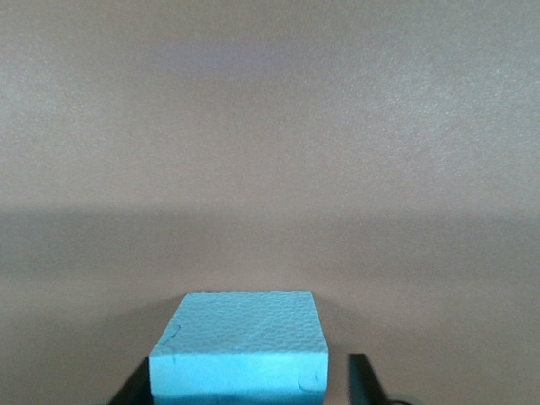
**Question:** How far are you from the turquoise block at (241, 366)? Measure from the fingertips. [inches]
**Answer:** 2.0 inches

